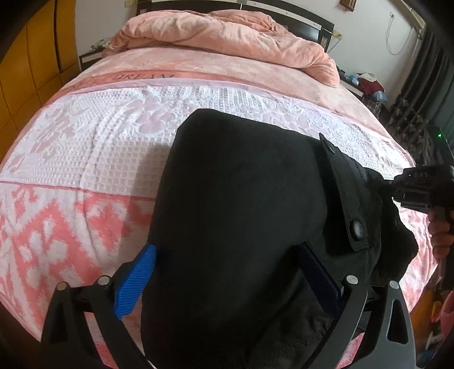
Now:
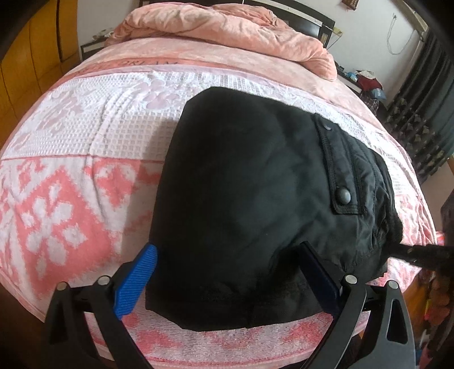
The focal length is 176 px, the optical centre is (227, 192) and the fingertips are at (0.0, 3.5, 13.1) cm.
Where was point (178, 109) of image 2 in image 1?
[172, 132]
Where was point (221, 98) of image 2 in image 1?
[214, 123]
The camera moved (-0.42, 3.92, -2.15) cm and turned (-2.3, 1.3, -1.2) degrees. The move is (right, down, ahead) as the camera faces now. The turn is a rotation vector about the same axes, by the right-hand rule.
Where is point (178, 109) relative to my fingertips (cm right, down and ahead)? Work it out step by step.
Match in image 1: (172, 132)
Lens distortion: too large to triangulate
Depth by eye ≈ 28.6 cm
Right of the camera ≈ -9.0 cm
Down from the camera ≈ -15.2 cm
From the fingertips = (right, down, depth) − fingertips = (-9.0, -15.2, 28.6) − (0.0, 3.5, 13.1) = (-9.0, -18.7, 15.5) cm
Between the fingers? no
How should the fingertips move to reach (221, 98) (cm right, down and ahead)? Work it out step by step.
Match in image 1: (214, 123)
Lens distortion: too large to triangulate
Depth by eye ≈ 15.5 cm
Right of the camera ≈ -0.6 cm
Down from the camera ≈ -9.2 cm
From the fingertips = (right, down, depth) − fingertips = (-0.6, -9.2, 15.5) − (0.0, 3.5, 13.1) = (-0.6, -12.7, 2.4) cm
Between the fingers? no
